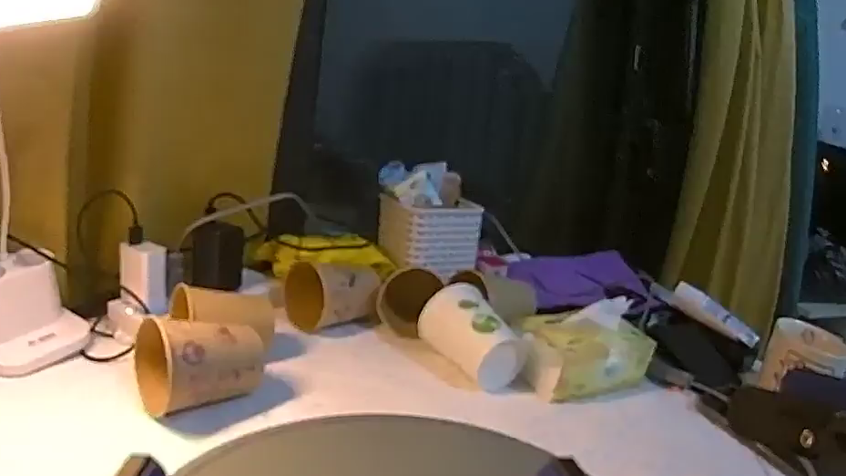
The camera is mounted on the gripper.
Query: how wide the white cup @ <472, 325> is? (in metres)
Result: approximately 0.059 metres
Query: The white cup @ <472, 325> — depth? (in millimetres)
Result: approximately 470 millimetres
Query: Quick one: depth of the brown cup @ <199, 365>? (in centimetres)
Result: approximately 37.6 centimetres
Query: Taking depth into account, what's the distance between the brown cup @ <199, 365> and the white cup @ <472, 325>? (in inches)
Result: approximately 9.1 inches
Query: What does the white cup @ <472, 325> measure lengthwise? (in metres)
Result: approximately 0.104 metres
